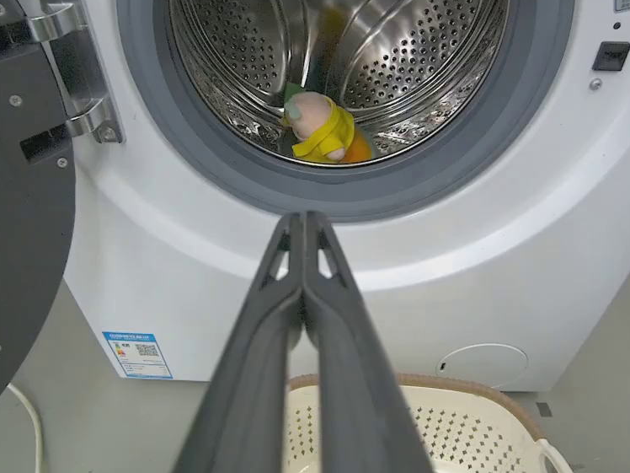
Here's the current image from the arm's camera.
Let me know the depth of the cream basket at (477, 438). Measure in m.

0.490

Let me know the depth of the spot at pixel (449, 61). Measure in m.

0.668

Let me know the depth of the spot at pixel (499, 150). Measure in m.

0.356

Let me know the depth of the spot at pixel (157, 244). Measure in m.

0.426

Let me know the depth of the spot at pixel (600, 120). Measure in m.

0.330

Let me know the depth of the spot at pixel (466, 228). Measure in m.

0.414

